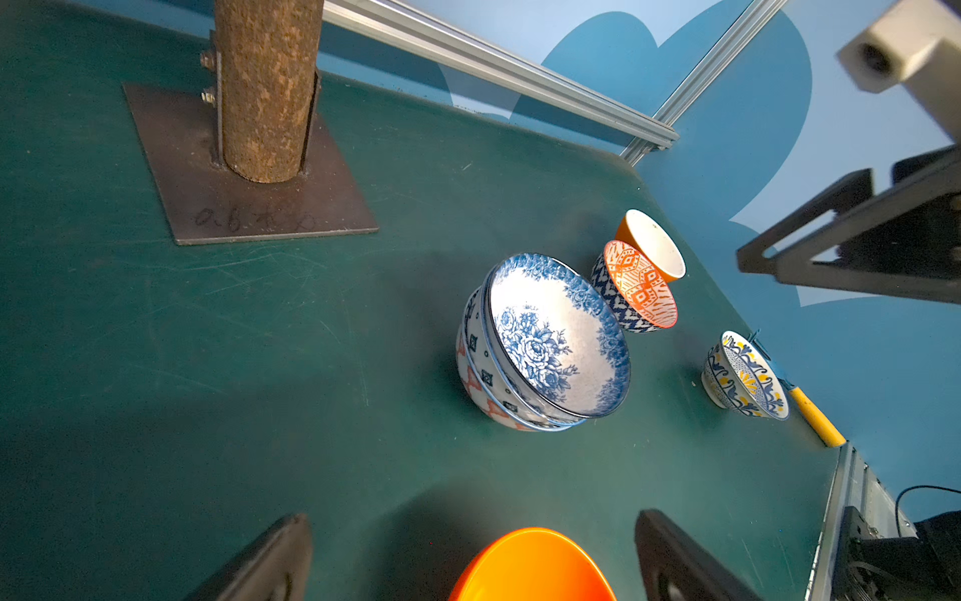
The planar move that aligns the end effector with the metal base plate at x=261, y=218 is 15.3 cm to the left and 4.1 cm up.
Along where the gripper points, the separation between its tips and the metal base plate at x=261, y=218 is 18.4 cm.
